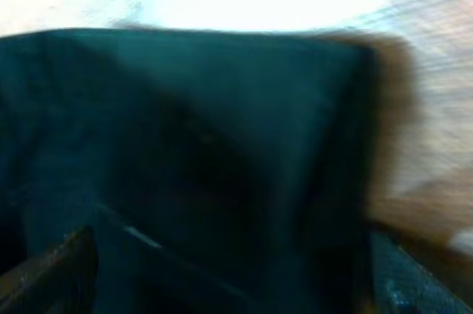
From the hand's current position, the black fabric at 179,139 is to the left.
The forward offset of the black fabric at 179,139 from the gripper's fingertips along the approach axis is 5.8 centimetres.
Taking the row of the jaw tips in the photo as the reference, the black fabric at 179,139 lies above it.
